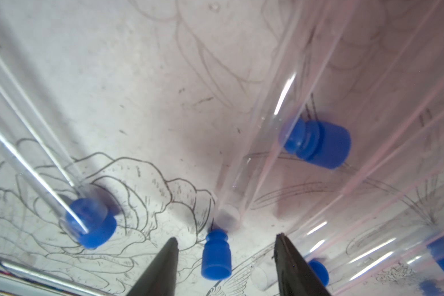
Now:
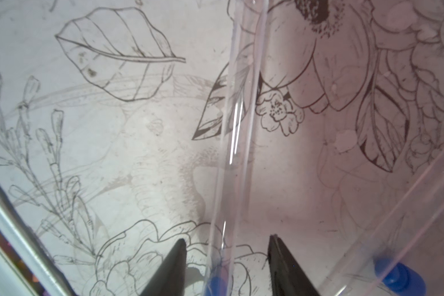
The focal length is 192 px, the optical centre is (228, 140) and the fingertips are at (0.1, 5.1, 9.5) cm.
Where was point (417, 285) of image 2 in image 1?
[335, 143]
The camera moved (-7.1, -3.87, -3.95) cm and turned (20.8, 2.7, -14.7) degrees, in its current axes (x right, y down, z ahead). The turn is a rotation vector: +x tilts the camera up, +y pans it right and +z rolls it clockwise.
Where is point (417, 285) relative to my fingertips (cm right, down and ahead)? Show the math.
In image 1: (335, 143)
Lens distortion: small
Without the rotation = (335, 143) rotated by (-20.8, -2.7, 14.7) degrees = (320, 244)
Shift in x = 320 - 417 = -97 px
Pixels from centre = 320 - 228 = 92 px
Depth = (focal length * move right - pixels from centre * move ahead) / shift = (192 * (-7.1) - 92 * (-3.95)) / (-97) = (-1363.2 - (-363.4)) / (-97) = -999.8 / (-97) = 10.3 cm
Right of the camera ≈ 10.1 cm
Down from the camera ≈ 7.3 cm
Offset = (right, down, depth) - fingertips = (10.1, 7.3, 10.3) - (0.1, 5.1, 9.5) = (10.0, 2.2, 0.8) cm
Between the fingers? no
